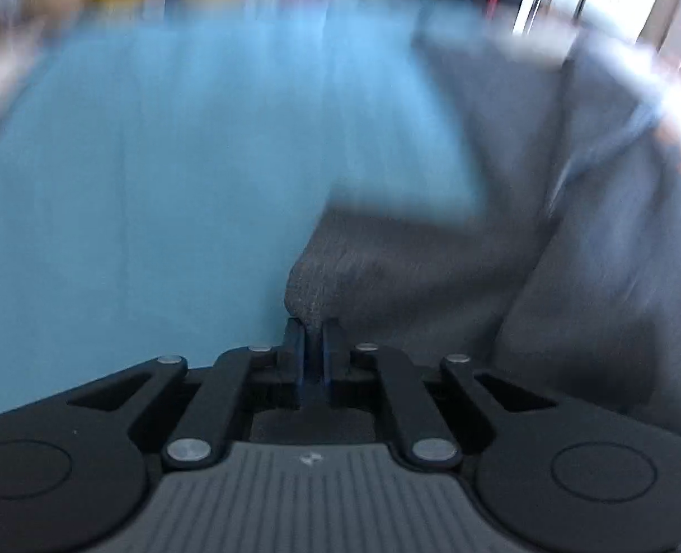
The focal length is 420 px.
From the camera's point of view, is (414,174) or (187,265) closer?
(187,265)

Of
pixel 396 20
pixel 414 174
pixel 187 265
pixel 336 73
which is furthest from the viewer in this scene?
pixel 396 20

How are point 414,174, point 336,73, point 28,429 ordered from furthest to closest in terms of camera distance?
point 336,73 > point 414,174 > point 28,429

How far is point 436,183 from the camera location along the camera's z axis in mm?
261

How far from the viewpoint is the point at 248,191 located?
242 mm

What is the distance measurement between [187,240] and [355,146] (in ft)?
0.42

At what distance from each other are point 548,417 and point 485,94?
0.32 m

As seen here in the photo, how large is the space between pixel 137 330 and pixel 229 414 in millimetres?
146

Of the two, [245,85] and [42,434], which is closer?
[42,434]

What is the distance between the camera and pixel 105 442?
6.2 cm

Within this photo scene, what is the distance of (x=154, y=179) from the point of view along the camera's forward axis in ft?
0.80

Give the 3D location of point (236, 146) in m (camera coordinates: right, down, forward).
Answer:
(-0.069, -0.086, 0.264)

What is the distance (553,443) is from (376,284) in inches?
4.35

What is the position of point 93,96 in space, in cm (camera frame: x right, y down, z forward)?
(-21.3, -15.3, 29.1)

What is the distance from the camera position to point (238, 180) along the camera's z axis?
0.25 metres

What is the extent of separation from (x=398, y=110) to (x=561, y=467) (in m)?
0.29

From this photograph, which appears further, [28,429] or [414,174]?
[414,174]

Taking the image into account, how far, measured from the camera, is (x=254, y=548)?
0.157 feet

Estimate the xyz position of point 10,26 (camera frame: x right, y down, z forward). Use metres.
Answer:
(-1.137, -0.845, 0.905)

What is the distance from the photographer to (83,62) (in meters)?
0.32

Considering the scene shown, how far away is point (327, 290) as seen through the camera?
0.16 meters

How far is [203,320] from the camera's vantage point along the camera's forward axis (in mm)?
199

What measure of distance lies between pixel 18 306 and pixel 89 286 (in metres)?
0.05
